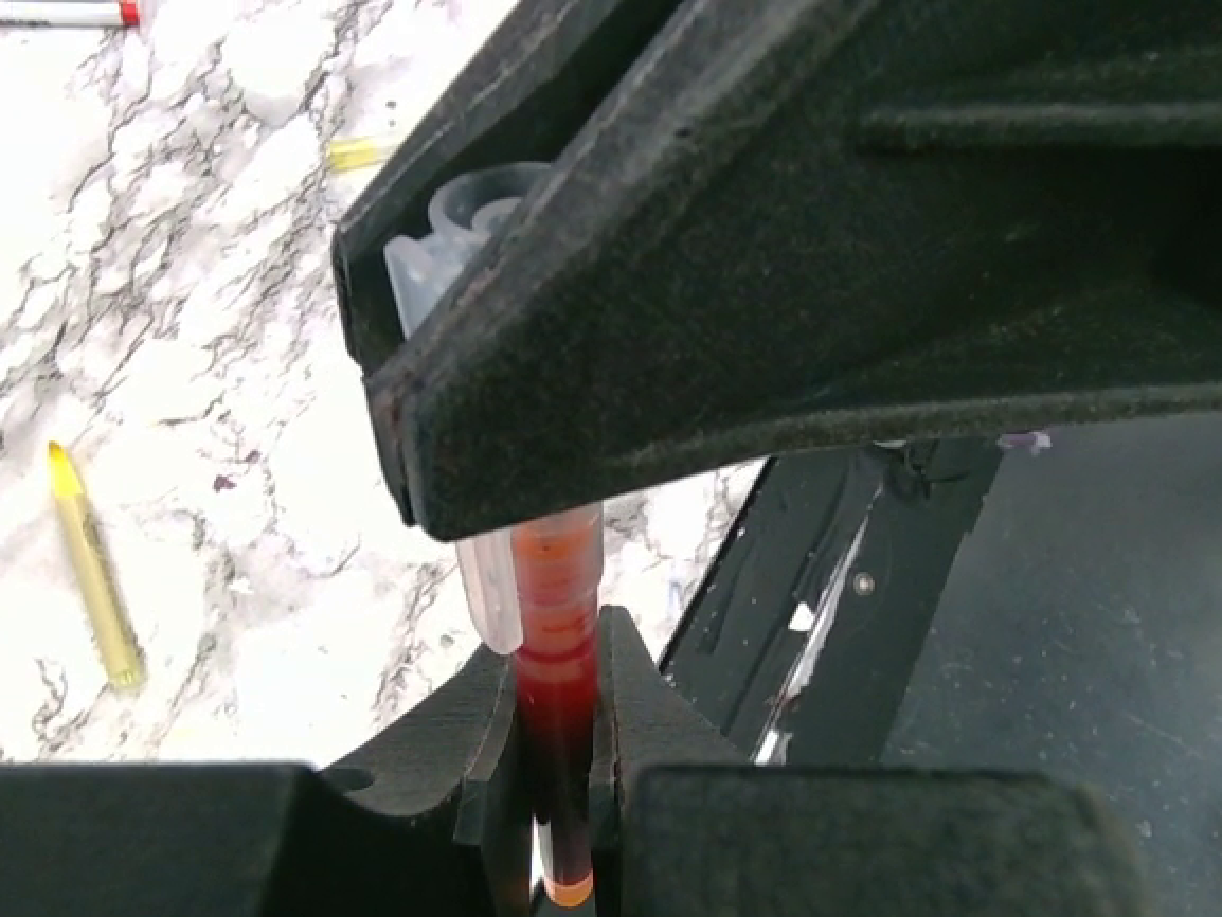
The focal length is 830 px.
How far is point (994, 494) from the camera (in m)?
0.498
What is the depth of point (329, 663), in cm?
35.2
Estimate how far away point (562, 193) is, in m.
0.047
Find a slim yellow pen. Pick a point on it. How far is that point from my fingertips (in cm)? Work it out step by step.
Where the fingertips would meet: pixel (570, 624), depth ≈ 14.9 cm
Slim yellow pen: pixel (115, 636), depth ≈ 32.1 cm
Ahead = object depth - fingertip depth = 32.1 - 14.9 = 17.2 cm
Right of the fingertips ≈ -18.6 cm
Down from the fingertips ≈ 2.7 cm
Distance = sqrt(ahead^2 + right^2 + down^2) = sqrt(17.2^2 + (-18.6)^2 + 2.7^2) = 25.5 cm
